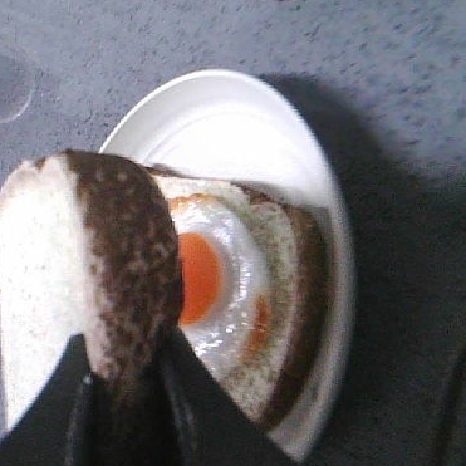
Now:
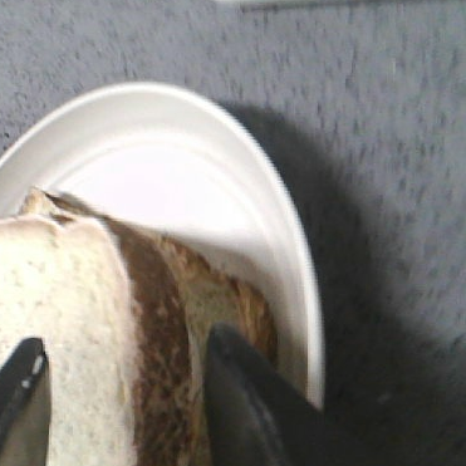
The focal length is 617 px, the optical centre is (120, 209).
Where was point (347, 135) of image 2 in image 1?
[364, 88]
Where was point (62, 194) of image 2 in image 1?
[154, 164]
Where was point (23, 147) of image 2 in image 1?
[121, 133]
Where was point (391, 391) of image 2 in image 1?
[405, 269]
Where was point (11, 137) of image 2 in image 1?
[110, 126]
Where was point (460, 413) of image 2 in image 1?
[451, 276]
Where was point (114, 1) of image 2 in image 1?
[180, 3]
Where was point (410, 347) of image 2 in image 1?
[416, 237]
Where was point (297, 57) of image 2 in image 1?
[324, 32]
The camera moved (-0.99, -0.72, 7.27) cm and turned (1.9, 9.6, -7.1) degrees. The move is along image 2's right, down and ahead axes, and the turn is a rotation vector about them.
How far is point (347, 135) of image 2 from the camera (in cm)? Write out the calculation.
In image 1: (364, 88)
Lens distortion: small
Corrected for the turn = (364, 88) rotated by (-1.9, -9.6, 7.1) degrees = (261, 138)
Shift in x = 261 − 347 = -86 px
Pixels from centre = 261 − 120 = 141 px
Depth = (focal length × move right − pixels from centre × move ahead) / shift = (617 × (-0.99) − 141 × 7.27) / (-86) = (-610.83 − 1025.07) / (-86) = -1635.9 / (-86) = 19.0 cm
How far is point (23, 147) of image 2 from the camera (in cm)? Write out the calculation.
In image 1: (121, 133)
Lens distortion: small
Corrected for the turn = (121, 133) rotated by (-1.9, -9.6, 7.1) degrees = (25, 147)
Shift in x = 25 − 23 = 2 px, too small to triangulate
Estimated depth ≈ 27.2 cm
